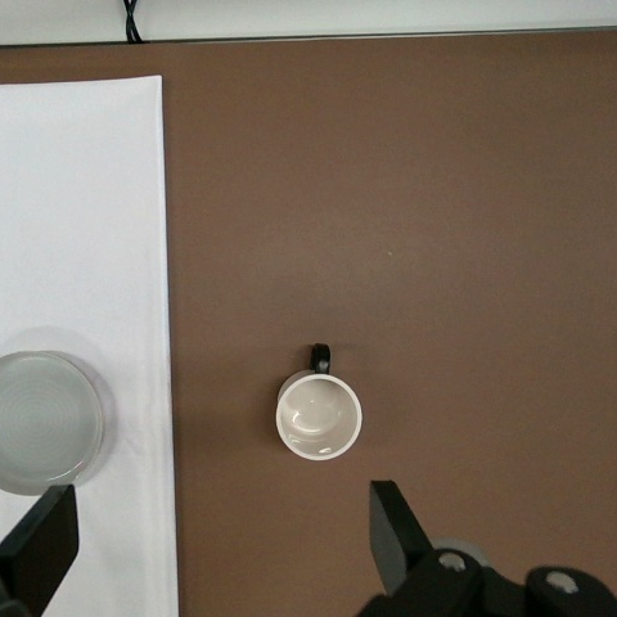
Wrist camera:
What's the forward offset of the dark handle from the fingertips along the tool axis in cm?
Answer:
43.8 cm.
In order to align with the dark handle, should the arm translate left or right?
Answer:
Right.
